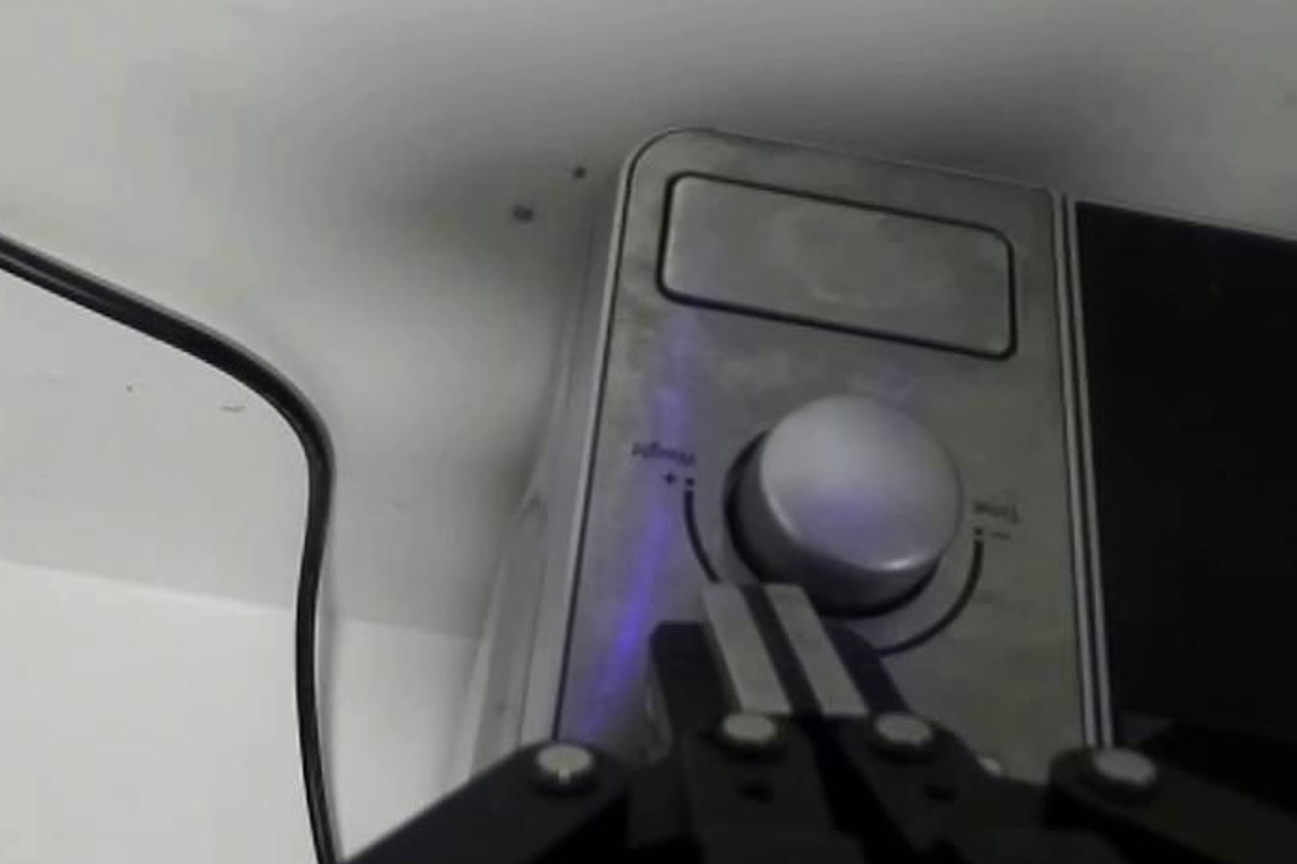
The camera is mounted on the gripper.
Input: If the photo were a map with north at the top, would the round silver knob be south of the flat rectangular button at <838, 264>?
Output: yes
Input: Treated as a south-up map, would the flat rectangular button at <838, 264> lie to the north of the round silver knob?
Output: no
